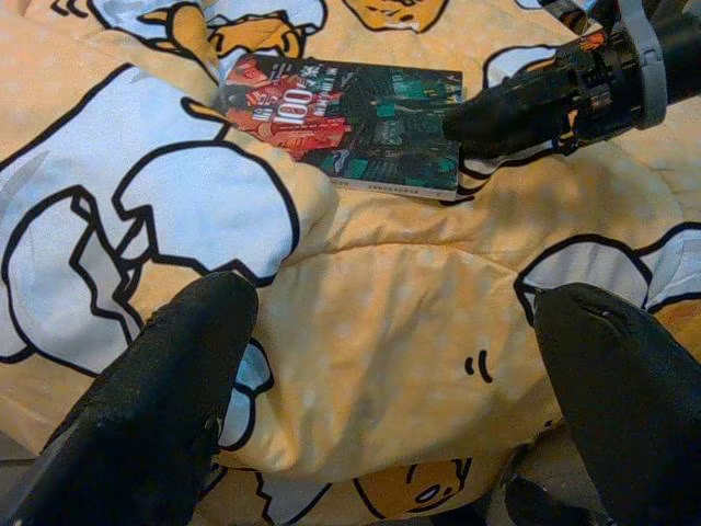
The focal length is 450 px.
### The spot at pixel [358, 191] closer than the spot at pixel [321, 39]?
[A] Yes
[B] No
A

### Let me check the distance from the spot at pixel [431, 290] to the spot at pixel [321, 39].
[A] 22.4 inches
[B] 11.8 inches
B

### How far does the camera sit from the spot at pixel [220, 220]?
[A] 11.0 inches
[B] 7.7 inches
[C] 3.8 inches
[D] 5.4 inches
A

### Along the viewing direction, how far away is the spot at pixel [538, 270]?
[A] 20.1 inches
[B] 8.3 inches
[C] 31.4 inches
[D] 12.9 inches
D

